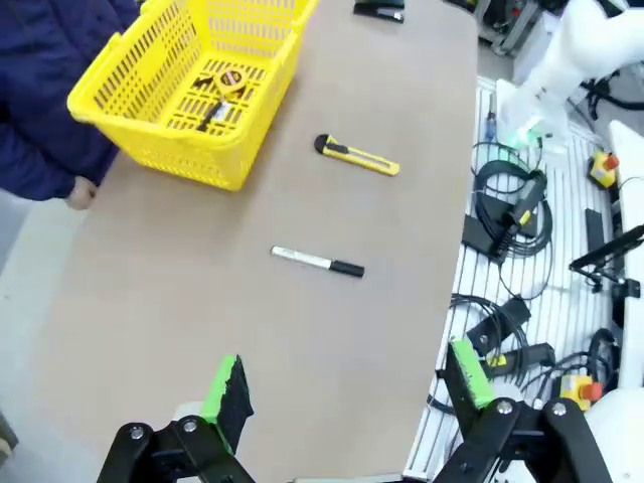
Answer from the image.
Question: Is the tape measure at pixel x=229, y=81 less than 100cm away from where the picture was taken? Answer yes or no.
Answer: Yes.

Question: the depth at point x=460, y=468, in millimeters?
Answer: It's 70mm away.

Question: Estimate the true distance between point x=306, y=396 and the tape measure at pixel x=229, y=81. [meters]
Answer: Roughly 0.529m in a straight line.

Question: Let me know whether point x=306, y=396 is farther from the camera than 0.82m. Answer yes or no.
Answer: No.

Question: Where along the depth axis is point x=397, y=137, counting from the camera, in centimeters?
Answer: I'd say 61.0cm.

